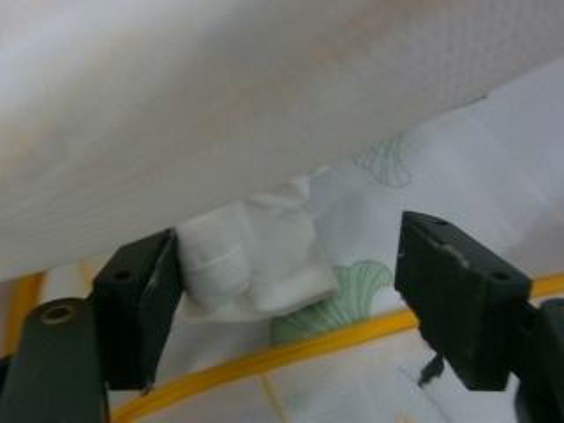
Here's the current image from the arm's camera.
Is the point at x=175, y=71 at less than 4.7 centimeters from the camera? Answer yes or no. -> no
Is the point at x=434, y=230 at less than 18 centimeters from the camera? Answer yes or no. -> yes
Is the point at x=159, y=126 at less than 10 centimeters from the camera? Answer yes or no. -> yes
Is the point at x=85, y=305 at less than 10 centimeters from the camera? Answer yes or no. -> yes
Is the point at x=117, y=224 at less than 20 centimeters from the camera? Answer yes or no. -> yes
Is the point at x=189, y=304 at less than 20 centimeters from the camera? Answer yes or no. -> yes
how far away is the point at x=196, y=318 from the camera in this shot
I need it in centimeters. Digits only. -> 10
